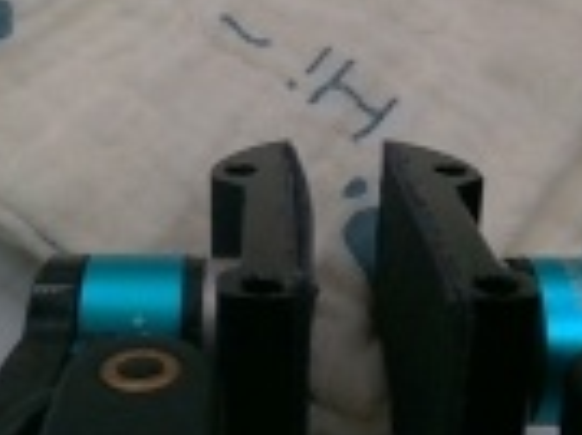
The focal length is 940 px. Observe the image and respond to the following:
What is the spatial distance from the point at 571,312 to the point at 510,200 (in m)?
0.033

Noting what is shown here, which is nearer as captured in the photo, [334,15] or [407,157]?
[407,157]

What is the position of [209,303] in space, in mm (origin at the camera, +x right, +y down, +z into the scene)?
(-7, 7, 79)

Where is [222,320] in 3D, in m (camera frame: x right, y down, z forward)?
(-0.005, 0.008, 0.073)

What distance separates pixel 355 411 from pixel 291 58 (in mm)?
46

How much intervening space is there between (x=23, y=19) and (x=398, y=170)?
0.047m

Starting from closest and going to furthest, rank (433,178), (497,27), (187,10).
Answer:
(433,178) < (187,10) < (497,27)

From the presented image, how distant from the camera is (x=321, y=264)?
9.9cm

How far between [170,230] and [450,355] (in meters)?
0.035

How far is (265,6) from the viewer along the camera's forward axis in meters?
0.128

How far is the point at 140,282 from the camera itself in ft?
0.264

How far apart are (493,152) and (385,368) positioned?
1.38 inches

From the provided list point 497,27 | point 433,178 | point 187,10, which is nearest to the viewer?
point 433,178

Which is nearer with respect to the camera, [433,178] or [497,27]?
[433,178]

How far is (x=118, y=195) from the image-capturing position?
9.8cm

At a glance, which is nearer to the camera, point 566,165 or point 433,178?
point 433,178

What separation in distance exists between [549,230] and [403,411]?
0.131 feet

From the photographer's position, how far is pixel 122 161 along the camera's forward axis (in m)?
0.100

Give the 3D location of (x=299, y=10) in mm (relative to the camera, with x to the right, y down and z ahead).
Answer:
(1, -30, 133)

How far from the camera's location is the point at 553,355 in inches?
3.02

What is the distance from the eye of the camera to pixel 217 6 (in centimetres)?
12.0

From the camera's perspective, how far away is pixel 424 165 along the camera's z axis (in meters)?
0.095

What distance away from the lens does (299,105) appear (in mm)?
111
